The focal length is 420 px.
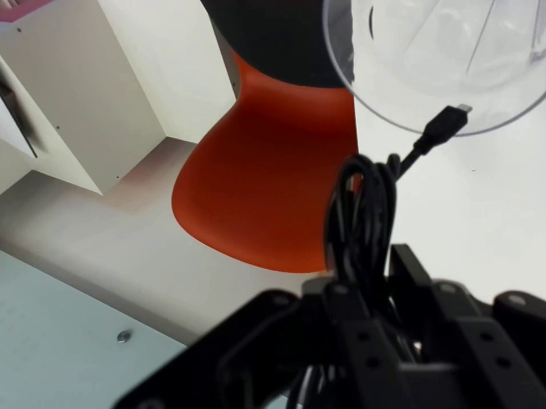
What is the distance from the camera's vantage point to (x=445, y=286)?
0.381 ft

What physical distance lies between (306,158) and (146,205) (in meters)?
0.72

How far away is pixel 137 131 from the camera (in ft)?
4.09

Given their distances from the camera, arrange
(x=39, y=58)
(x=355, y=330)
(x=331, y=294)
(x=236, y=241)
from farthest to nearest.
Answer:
(x=39, y=58)
(x=236, y=241)
(x=331, y=294)
(x=355, y=330)

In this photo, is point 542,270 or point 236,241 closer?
point 542,270

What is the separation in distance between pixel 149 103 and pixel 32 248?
0.53 m

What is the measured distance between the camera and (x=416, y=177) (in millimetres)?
426

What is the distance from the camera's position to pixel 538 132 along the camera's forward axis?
0.32 metres

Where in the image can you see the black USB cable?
(373,219)

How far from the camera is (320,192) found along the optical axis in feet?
2.12

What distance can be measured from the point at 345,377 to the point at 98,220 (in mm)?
1276

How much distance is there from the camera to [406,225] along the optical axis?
1.601 feet

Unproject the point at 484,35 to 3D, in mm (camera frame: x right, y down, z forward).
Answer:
(149, -119, 285)

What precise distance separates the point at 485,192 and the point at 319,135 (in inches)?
14.04

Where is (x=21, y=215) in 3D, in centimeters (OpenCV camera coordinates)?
(-74.4, 3.2, 129.9)

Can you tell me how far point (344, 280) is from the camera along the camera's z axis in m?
0.13

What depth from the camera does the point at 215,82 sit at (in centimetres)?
105.1

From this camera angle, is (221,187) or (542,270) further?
(221,187)
